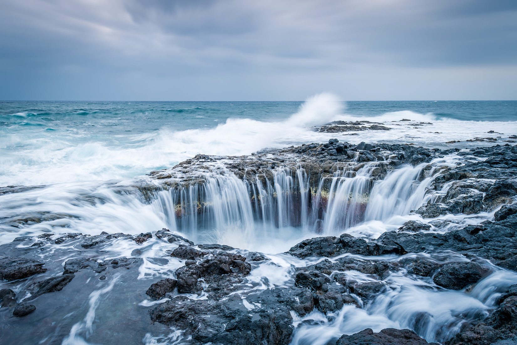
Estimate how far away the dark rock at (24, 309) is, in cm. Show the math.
Edges: (13, 314), (34, 305)
Actual size ~ 28.8 cm
Size in pixels = sqrt((34 - 13)**2 + (314 - 305)**2) = 23 px
Focal length ~ 280 px
Distance = focal length * actual size / size in pixels = 280 * 28.8 / 23 = 350.6 cm
